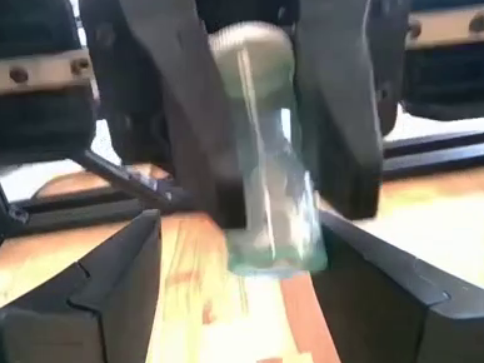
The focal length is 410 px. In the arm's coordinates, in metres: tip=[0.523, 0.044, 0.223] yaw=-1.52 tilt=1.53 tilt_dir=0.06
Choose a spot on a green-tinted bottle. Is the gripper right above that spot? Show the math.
Green-tinted bottle: pixel (274, 244)
Spot straight below the gripper: (239, 225)
Offset right in the picture: about 0.006 m
Offset up in the picture: about -0.022 m
Picture right, in the arm's axes = (cos(yaw), sin(yaw)) = (cos(-1.52), sin(-1.52)) = (0.051, -0.999)
Picture up, in the arm's axes = (-sin(yaw), cos(yaw)) = (0.999, 0.051)
Move = offset right * picture right + offset up * picture up = 0.006 * (0.051, -0.999) + (-0.022) * (0.999, 0.051) = (-0.022, -0.007) m
New position = tip + move = (0.523, 0.044) + (-0.022, -0.007) = (0.501, 0.037) m
Distance to move = sqrt((-0.022)^2 + (-0.007)^2) = 0.023 m
Lined up (within 0.02 m)? 0.023 >= 0.02, so no
